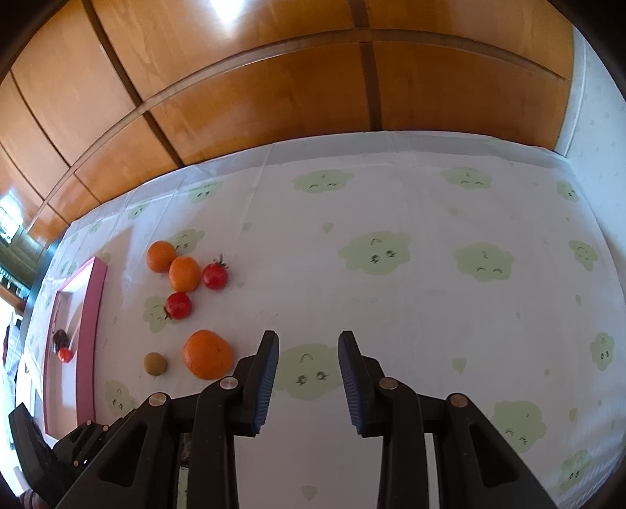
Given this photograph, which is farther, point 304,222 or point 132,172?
point 132,172

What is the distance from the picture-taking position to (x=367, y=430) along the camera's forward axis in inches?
2.64

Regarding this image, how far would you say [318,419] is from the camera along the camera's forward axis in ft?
0.504

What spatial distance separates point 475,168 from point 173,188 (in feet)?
1.572

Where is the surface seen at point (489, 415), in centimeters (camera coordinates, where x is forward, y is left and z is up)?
(12.0, -13.8, -10.8)

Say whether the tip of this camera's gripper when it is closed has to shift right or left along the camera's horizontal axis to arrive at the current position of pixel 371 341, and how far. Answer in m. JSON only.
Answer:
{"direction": "right", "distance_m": 0.048}

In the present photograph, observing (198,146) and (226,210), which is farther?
(198,146)

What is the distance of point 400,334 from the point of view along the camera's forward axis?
17.2cm

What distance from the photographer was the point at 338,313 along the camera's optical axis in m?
0.193

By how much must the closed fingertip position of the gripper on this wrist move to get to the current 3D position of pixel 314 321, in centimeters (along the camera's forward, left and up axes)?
(6.5, -0.4, -0.2)

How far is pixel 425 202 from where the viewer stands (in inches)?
8.97

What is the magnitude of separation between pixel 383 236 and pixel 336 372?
13.1cm

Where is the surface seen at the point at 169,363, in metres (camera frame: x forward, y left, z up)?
(0.201, 0.139, -0.091)

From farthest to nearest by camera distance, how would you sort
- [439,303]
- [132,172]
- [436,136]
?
[132,172] → [436,136] → [439,303]

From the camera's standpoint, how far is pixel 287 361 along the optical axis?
182mm

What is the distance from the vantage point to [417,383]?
0.151 metres

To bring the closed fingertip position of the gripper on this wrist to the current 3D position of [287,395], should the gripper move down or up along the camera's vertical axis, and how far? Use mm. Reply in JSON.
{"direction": "down", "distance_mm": 57}

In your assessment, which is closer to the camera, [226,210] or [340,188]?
[340,188]

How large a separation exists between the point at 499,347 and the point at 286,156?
34.2 cm

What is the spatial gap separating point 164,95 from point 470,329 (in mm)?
528

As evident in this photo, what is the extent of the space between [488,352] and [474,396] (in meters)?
0.037

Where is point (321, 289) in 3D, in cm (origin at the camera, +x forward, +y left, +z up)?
(20.7, -1.1, -1.3)

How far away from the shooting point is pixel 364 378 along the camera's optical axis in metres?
0.086

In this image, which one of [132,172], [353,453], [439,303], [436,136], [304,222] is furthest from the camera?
[132,172]

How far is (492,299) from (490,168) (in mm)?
197

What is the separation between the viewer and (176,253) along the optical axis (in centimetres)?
26.3

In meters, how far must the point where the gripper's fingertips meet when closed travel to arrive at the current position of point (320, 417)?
0.074
